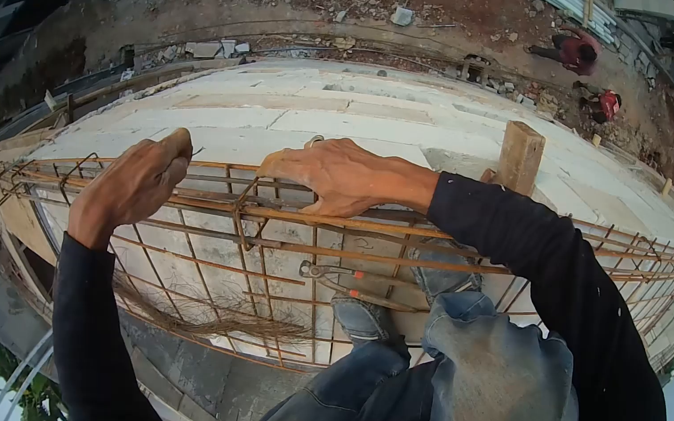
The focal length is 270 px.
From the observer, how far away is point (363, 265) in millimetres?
485

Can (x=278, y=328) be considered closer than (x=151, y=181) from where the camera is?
No

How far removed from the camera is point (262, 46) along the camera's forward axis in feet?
11.06

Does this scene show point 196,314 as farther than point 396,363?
Yes

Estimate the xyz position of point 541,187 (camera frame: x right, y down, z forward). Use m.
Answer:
(0.423, -0.050, 0.451)

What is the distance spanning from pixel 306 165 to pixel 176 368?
2207mm

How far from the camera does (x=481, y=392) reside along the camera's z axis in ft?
0.40

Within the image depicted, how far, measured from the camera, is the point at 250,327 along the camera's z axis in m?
0.57

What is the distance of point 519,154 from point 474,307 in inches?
11.67

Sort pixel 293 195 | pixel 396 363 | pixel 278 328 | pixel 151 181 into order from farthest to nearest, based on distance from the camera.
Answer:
pixel 278 328 → pixel 396 363 → pixel 293 195 → pixel 151 181

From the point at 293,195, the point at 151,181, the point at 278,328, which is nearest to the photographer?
the point at 151,181

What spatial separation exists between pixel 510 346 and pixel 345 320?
380mm

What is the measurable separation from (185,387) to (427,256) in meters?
2.43

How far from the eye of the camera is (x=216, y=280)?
536 mm

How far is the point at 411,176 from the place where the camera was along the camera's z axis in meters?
0.27

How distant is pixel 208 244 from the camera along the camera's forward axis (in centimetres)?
49.3

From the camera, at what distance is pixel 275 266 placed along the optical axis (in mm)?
500

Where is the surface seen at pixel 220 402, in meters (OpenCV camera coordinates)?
(-1.404, 2.235, 2.413)

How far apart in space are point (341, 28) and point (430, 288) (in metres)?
3.88

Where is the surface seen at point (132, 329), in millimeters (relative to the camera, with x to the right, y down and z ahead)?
(-1185, 666, 1127)

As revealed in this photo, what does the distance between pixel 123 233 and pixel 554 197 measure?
2.965 ft

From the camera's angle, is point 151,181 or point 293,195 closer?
point 151,181

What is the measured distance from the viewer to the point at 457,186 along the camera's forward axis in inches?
9.99
